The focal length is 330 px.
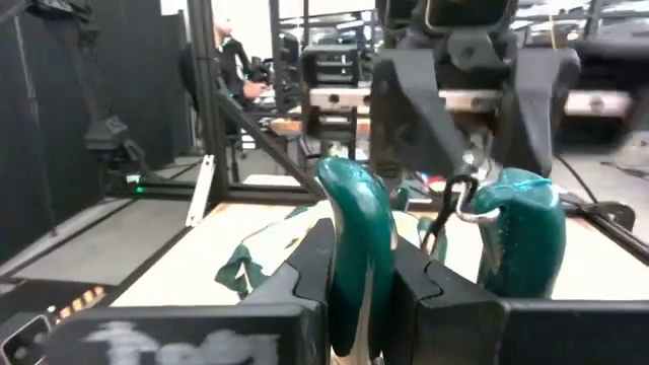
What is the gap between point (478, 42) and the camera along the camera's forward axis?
180mm

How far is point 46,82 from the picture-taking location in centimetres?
226.4

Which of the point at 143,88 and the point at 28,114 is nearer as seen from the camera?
the point at 28,114

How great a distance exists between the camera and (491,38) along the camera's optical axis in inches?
7.14

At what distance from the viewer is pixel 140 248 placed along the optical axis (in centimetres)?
211.4

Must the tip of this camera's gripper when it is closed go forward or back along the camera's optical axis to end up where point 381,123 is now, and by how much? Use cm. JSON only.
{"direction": "forward", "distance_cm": 6.7}

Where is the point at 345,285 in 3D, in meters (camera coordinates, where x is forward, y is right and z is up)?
(0.068, 0.005, -0.022)

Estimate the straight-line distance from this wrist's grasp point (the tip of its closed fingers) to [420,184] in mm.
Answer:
617

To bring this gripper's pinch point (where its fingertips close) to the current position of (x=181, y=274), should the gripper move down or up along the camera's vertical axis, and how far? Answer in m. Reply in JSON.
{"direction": "down", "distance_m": 0.117}

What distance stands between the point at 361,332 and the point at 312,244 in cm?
2.4

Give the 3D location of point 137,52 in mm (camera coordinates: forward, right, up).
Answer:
(3119, -1762, 1218)

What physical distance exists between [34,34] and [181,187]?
2.356 meters

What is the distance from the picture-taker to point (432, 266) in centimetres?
7.2

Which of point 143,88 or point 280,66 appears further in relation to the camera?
point 143,88

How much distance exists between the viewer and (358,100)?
19.6 cm

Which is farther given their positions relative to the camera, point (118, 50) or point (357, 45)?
point (118, 50)

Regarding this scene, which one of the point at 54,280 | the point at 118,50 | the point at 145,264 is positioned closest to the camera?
the point at 145,264

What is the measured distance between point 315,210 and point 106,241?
2.388 m

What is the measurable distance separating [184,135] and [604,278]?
3826 mm

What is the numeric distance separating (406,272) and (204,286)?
0.437m

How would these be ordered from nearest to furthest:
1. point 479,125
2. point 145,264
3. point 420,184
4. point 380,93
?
1. point 380,93
2. point 479,125
3. point 145,264
4. point 420,184

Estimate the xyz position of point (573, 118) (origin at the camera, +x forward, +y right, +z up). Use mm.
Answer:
(185, 141, 35)

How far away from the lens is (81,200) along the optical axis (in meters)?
2.587

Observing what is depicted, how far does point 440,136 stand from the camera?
5.34 inches

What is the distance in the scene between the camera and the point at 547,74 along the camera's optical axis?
0.493 feet

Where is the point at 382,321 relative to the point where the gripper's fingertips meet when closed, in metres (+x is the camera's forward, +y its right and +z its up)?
(-0.036, 0.003, -0.013)

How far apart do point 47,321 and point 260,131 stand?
1.444 feet
